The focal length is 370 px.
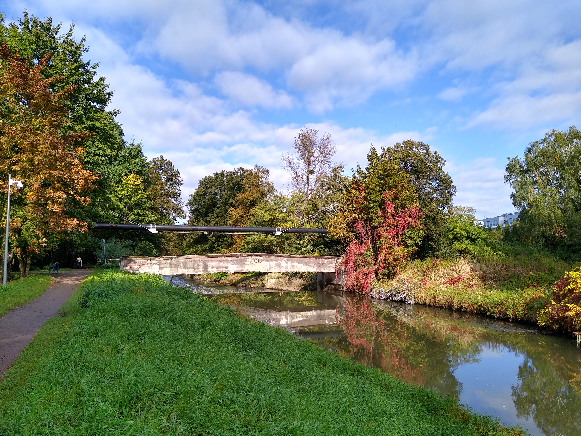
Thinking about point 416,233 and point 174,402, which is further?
point 416,233

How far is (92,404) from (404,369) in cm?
844

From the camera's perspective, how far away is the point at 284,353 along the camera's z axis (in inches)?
321

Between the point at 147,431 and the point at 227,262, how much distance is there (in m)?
22.7

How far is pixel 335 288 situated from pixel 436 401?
2315 centimetres

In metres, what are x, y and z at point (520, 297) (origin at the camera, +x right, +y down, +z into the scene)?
(9.69, 3.34, 15.48)

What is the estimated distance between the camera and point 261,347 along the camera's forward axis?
819cm

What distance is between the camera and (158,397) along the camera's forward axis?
4.12 meters

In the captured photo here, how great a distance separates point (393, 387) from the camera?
24.7 ft

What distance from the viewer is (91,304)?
9719 millimetres

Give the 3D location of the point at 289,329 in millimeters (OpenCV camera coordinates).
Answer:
(-56, 4609, 15188)

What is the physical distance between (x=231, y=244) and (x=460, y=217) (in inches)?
941

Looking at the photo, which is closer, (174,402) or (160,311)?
(174,402)

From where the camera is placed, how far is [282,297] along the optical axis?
87.3 feet

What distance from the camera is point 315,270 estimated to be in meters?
27.5

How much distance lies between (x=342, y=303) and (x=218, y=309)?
11.4 m

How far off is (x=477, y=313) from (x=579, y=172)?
1839cm

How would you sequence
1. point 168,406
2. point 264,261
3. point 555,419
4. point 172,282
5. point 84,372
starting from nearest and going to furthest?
point 168,406 → point 84,372 → point 555,419 → point 264,261 → point 172,282

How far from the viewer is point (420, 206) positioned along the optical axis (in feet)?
91.8

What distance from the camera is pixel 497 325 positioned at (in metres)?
15.3

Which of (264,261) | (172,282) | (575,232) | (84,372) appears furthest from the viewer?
(172,282)

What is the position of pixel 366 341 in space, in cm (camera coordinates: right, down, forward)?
(274, 442, 1320)

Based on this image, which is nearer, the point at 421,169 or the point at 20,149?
the point at 20,149
